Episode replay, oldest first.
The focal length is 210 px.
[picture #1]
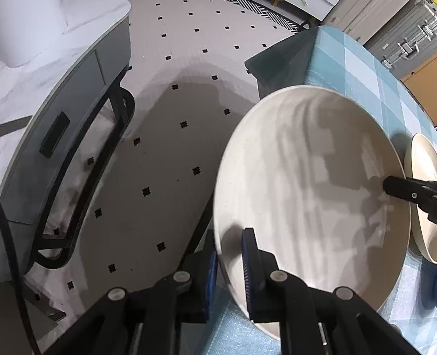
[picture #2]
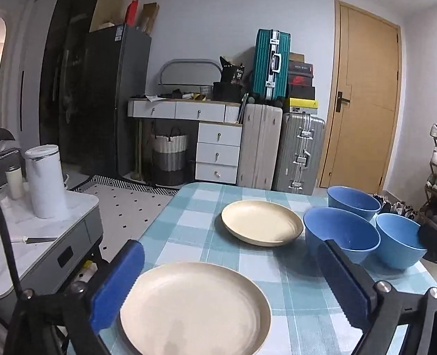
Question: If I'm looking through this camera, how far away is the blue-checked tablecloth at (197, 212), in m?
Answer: Approximately 0.539 m.

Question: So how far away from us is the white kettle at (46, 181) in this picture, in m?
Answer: Approximately 0.508 m.

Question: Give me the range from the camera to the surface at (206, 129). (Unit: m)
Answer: Approximately 1.627 m.

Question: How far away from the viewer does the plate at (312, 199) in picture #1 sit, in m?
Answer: Approximately 0.148 m.

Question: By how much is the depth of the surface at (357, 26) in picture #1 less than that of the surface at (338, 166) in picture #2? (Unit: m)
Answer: 1.216 m.

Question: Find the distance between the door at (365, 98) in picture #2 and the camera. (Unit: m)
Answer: Approximately 1.752 m.

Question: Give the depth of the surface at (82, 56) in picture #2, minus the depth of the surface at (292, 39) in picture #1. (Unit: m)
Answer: 1.222 m.

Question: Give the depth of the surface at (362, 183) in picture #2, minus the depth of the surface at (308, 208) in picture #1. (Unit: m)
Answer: 1.897 m.

